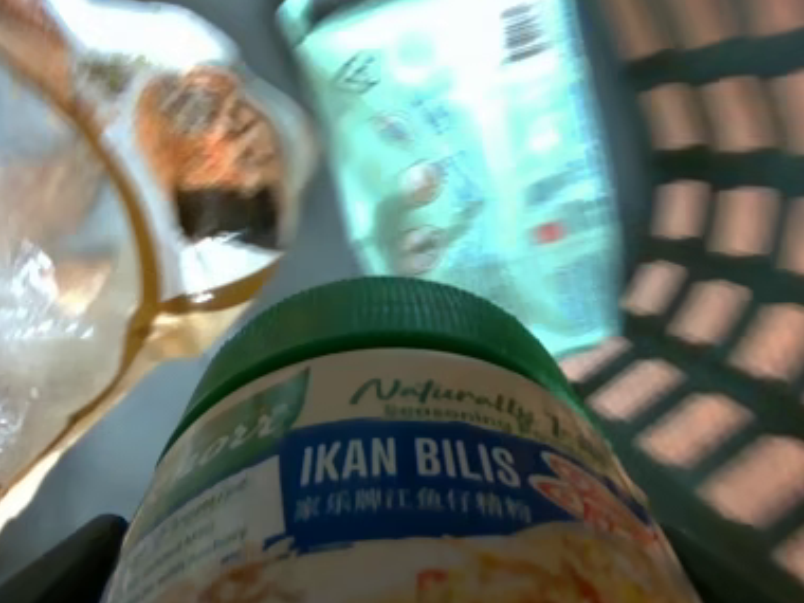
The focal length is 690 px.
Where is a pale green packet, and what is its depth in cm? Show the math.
Position in the image: (445, 66)
Endpoints: (342, 192), (600, 126)
Span in the image = sqrt((600 - 342)^2 + (192 - 126)^2) = 266 px
Real span: about 7.4 cm
Depth = focal length * real span / span in the image = 690 * 7.4 / 266 = 19.2 cm
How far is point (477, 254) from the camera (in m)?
0.187
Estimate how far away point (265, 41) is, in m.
0.185
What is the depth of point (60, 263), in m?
0.142
